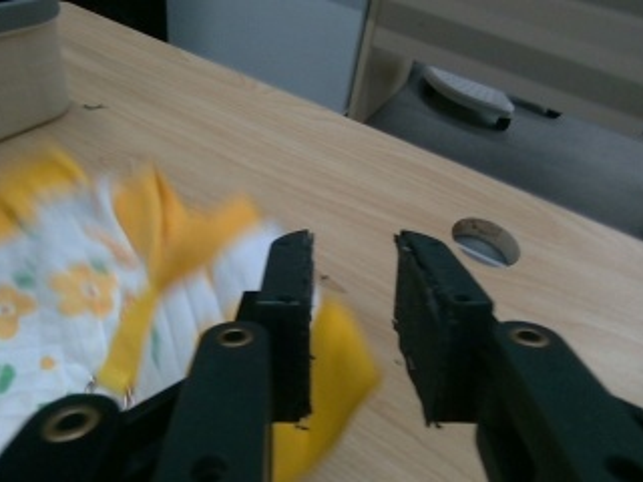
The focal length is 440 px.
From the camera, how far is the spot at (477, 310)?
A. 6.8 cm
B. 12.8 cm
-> A.
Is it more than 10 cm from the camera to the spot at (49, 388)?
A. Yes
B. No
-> A.
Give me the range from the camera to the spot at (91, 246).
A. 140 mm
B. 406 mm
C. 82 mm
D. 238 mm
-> D.
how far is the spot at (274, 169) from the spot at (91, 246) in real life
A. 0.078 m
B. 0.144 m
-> B.
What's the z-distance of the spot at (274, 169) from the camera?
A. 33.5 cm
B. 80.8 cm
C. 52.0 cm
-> A.
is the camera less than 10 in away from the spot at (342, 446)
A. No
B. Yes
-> B.
